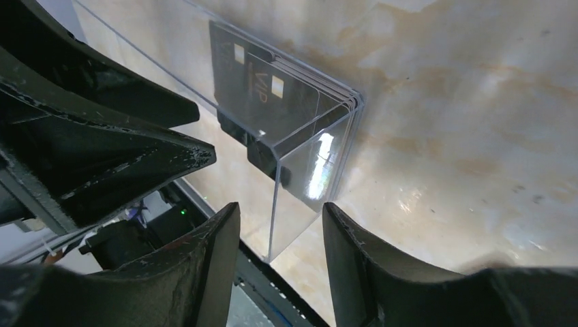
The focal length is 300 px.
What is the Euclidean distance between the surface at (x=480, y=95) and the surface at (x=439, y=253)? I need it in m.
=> Approximately 0.091 m.
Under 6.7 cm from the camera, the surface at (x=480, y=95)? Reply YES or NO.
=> NO.
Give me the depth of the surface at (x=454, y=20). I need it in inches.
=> The surface at (x=454, y=20) sits about 4.1 in away.
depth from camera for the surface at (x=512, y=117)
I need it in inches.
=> 4.1 in.
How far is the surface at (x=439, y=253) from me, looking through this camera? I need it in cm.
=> Close to 16.0 cm.
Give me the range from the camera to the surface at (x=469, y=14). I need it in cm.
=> It's roughly 9.9 cm from the lens.
